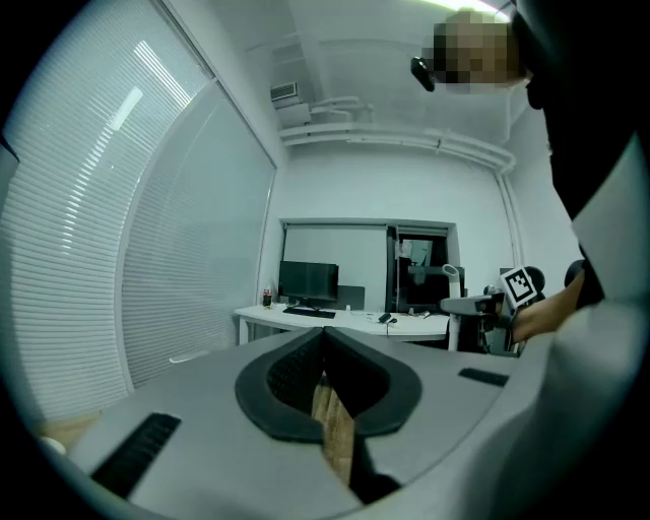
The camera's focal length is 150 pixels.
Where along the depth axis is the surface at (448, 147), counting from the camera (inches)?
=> 55.2 in
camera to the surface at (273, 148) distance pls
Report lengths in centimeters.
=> 153.0 cm
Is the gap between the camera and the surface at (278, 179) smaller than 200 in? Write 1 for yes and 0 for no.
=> 1
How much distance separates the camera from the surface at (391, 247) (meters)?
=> 1.778 m
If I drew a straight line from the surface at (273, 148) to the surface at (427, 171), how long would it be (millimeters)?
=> 1986 mm
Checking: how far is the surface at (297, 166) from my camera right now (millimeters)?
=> 1959 mm
